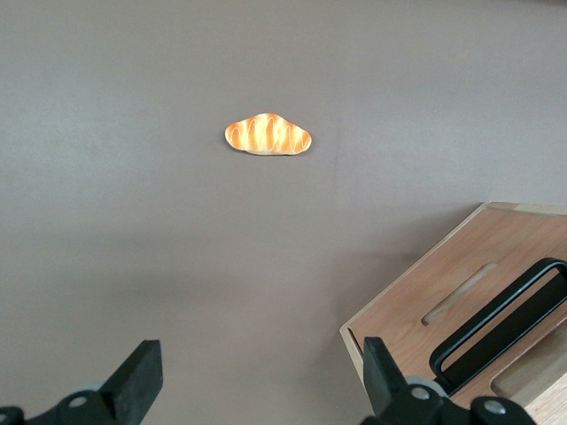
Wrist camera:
What would the camera-frame (x right, y down, z forward) coordinates of the thin black bar handle be, in mm, if you shifted the origin to the gripper's fingertips? (259, -4, 165)
In the camera frame (x right, y down, z forward), what are the coordinates of the small orange toy bread roll if the origin is placed at the point where the gripper's fingertips meet? Use mm. (-21, -181, 360)
